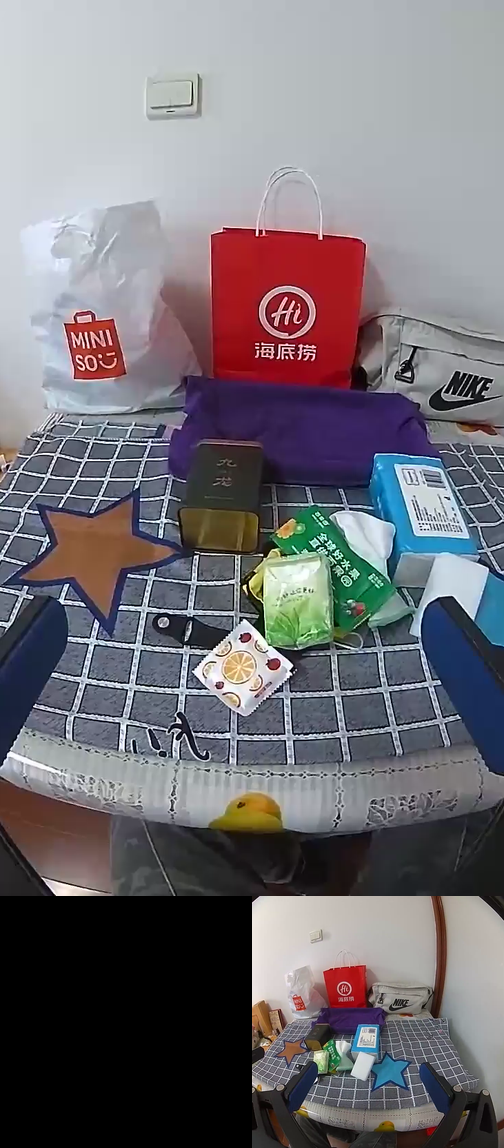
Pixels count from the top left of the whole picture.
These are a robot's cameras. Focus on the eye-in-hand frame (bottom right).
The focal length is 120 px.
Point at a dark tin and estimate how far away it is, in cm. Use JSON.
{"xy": [318, 1036], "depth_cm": 44.4}
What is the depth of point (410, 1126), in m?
0.218
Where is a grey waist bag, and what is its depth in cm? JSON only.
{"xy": [401, 999], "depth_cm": 63.9}
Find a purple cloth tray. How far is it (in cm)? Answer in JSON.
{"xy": [353, 1018], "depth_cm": 65.8}
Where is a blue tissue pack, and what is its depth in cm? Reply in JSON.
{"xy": [366, 1039], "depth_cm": 42.6}
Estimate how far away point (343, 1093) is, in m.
0.314
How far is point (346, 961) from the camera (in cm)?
66.1
